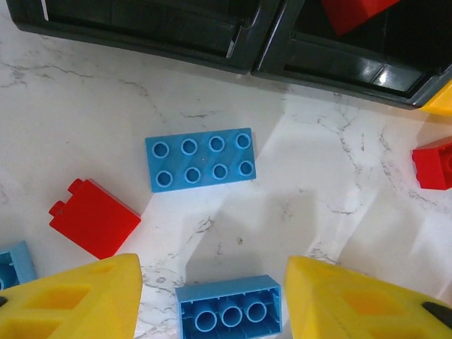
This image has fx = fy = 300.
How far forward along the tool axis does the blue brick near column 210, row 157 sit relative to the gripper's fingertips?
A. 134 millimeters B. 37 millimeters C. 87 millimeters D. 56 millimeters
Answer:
C
